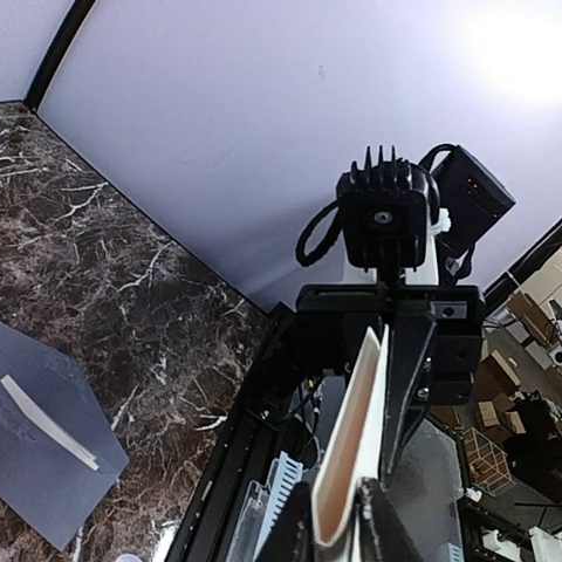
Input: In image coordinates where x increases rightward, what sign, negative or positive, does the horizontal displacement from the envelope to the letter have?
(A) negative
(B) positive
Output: (B)
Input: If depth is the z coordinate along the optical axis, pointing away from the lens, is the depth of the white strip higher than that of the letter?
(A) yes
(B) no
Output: (A)
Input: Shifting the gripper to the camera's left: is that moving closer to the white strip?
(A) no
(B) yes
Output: (B)
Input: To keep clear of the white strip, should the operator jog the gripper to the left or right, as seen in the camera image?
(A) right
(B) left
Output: (A)
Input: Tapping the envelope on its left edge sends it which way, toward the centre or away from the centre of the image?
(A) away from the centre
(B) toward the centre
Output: (B)
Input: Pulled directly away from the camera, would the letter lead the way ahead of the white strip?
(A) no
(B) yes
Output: (A)
